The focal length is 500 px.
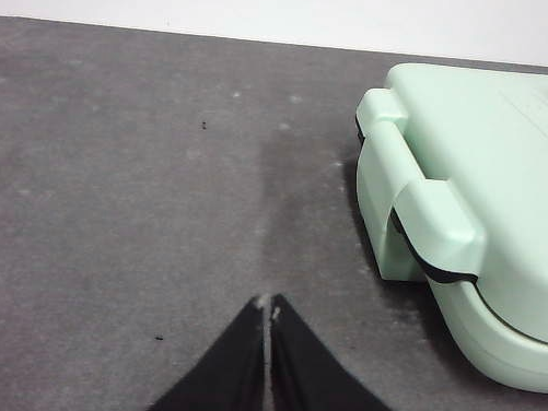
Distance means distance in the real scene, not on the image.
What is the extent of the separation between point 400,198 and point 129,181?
0.201 meters

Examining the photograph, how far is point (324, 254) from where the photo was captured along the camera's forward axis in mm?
320

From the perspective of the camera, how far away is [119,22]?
0.662 meters

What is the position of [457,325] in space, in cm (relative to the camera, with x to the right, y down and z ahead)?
(8.6, 5.6, 23.6)

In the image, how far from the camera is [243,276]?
29.7 centimetres

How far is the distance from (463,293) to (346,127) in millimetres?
277

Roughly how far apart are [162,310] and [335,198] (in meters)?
0.163

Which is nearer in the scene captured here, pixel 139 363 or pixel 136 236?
pixel 139 363

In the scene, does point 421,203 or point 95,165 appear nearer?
point 421,203

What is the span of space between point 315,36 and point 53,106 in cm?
38.1

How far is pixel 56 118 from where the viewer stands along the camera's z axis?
433mm

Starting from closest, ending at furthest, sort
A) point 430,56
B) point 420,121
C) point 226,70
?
point 420,121 → point 226,70 → point 430,56

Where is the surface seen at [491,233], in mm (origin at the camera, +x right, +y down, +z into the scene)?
(94, 12, 216)

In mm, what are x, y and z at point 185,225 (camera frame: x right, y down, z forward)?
(-59, 13, 330)

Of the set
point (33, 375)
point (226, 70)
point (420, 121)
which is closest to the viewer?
point (33, 375)

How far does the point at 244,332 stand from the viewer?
10.0cm

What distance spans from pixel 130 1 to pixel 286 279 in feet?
1.670

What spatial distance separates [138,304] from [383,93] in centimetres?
21.7

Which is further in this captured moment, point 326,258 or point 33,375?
point 326,258

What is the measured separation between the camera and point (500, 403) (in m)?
0.243

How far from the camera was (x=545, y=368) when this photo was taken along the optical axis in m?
0.208

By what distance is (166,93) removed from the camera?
0.504 metres

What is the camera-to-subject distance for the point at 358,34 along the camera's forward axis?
691mm
